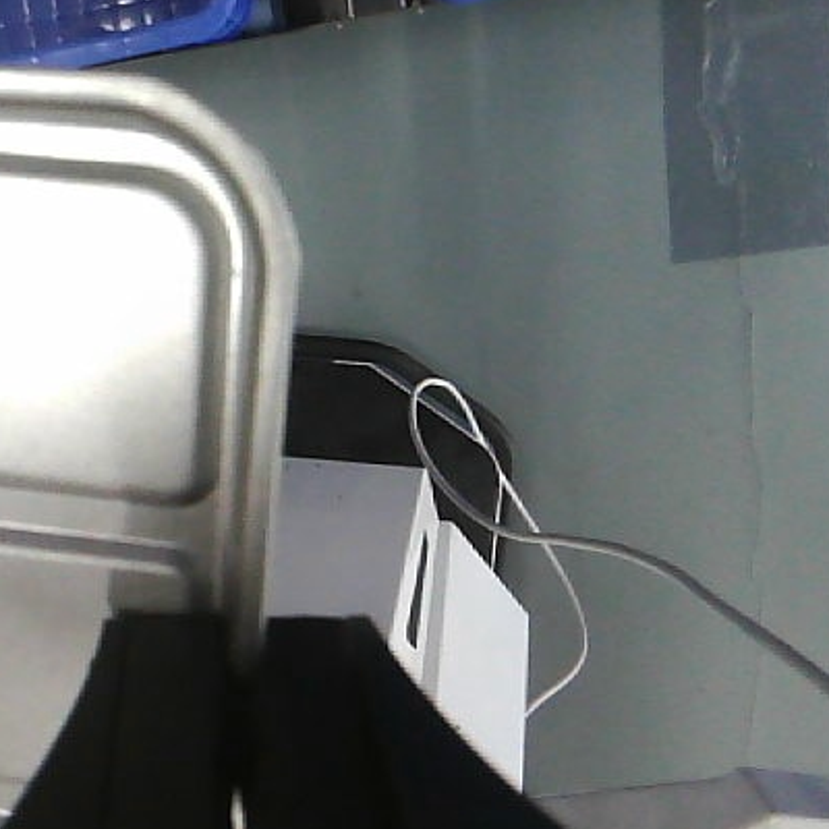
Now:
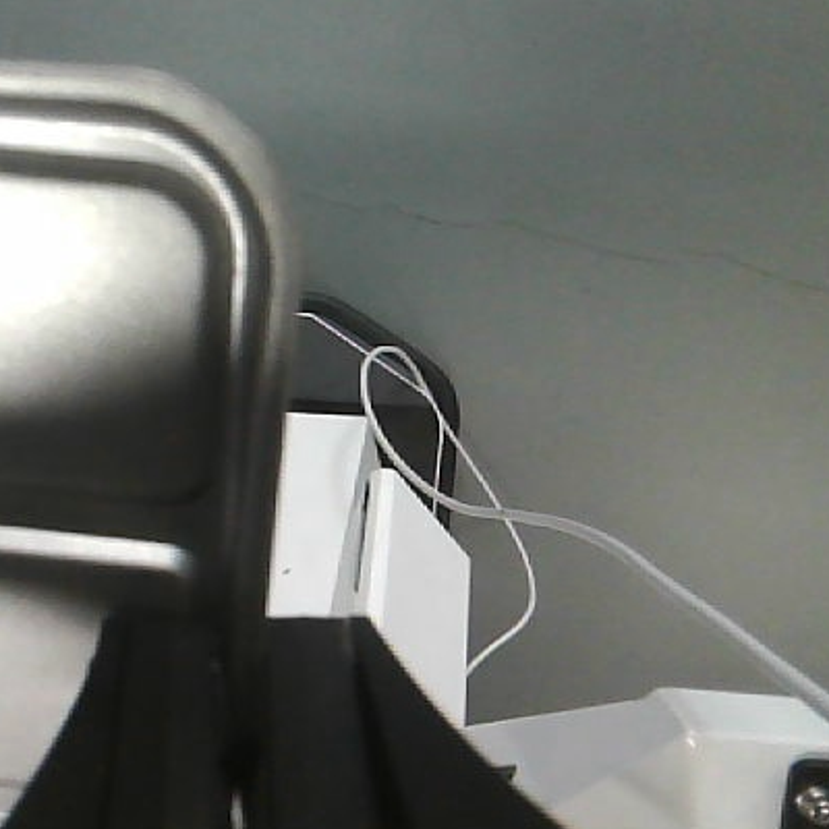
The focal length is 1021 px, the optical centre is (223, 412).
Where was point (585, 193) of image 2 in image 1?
[664, 255]
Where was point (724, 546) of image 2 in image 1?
[804, 618]
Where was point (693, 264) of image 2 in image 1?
[775, 329]
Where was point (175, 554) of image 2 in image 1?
moved
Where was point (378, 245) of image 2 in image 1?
[451, 301]
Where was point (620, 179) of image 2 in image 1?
[701, 241]
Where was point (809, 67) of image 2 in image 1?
out of view
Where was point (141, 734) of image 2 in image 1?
on the gripper
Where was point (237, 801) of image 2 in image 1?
on the gripper
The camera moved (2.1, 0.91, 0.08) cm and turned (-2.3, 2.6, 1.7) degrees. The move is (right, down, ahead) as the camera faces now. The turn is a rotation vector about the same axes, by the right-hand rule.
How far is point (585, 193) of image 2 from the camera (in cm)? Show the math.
Same point in image 1: (664, 255)
Lens distortion: small
With the camera's turn undone = (664, 255) rotated by (2.3, -2.6, -1.7) degrees = (608, 204)
Disparity in x = 608 - 585 = 23 px
Pixels from centre = 608 - 223 = 385 px
Depth = (focal length * move right - pixels from centre * move ahead) / disparity = (1021 * 2.1 - 385 * 0.08) / 23 = (2144.1 - 30.8) / 23 = 2113.3 / 23 = 91.9 cm
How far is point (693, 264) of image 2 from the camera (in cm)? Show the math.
Same point in image 1: (775, 329)
Lens distortion: small
With the camera's turn undone = (775, 329) rotated by (2.3, -2.6, -1.7) degrees = (716, 275)
Disparity in x = 716 - 693 = 23 px
Pixels from centre = 716 - 223 = 493 px
Depth = (focal length * move right - pixels from centre * move ahead) / disparity = (1021 * 2.1 - 493 * 0.08) / 23 = (2144.1 - 39.44) / 23 = 2104.66 / 23 = 91.5 cm
